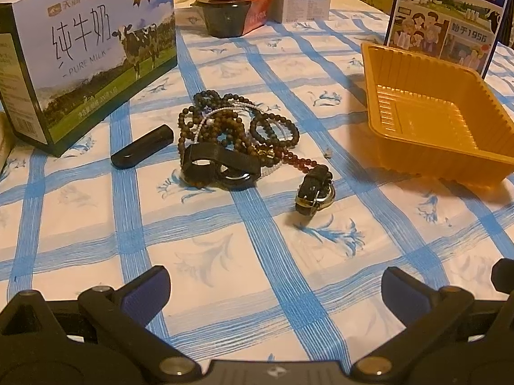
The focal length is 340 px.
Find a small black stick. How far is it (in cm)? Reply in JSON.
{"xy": [143, 149], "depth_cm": 34.1}
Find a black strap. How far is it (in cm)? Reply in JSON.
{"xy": [314, 191], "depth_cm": 29.0}
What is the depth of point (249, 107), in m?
0.435
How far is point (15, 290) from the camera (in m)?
0.217
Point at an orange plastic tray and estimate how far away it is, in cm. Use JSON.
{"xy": [443, 119], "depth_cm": 45.7}
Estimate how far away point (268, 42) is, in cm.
59.7
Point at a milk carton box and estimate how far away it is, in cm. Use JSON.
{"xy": [87, 51], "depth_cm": 32.9}
